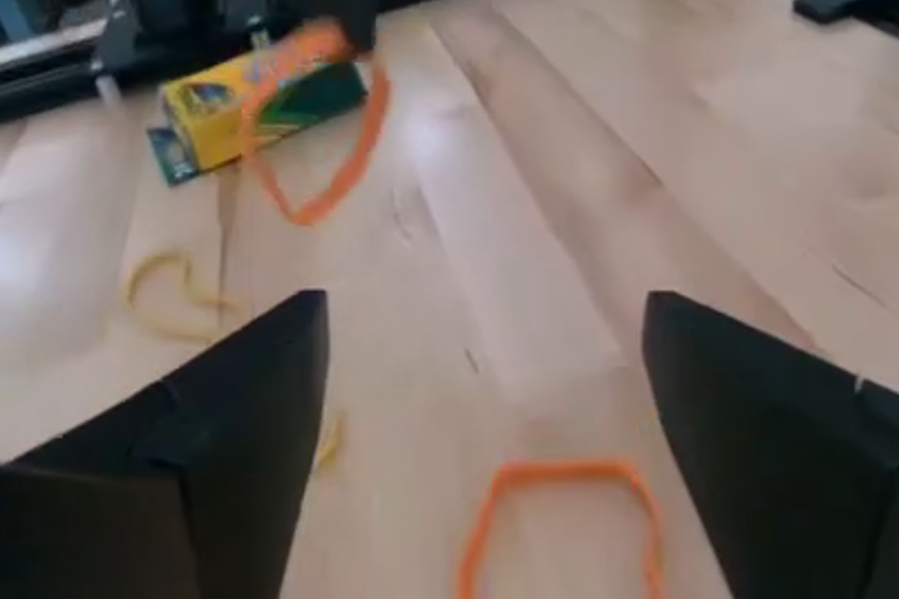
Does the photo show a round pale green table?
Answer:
no
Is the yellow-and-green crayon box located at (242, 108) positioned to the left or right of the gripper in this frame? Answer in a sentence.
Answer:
To bring the tool in line with the yellow-and-green crayon box located at (242, 108), nudge it left.
